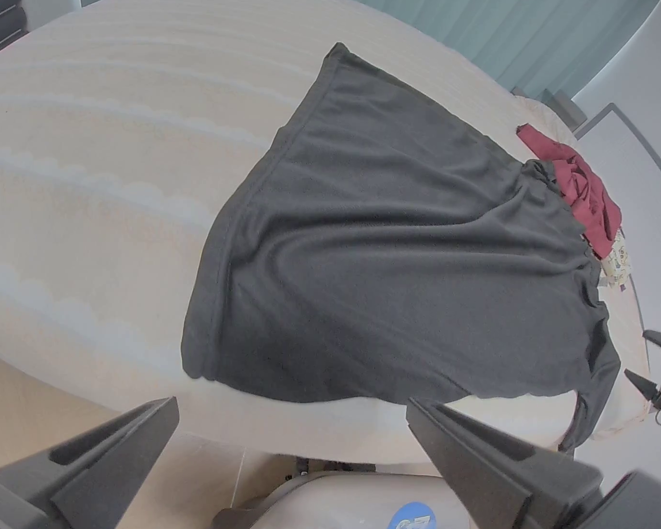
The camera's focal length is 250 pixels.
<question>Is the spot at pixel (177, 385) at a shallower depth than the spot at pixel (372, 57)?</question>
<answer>Yes.</answer>
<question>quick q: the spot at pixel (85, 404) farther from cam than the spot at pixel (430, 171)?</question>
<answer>No.</answer>
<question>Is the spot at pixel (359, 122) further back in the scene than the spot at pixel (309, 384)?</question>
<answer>Yes.</answer>
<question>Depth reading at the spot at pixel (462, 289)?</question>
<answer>Approx. 0.170 meters.</answer>
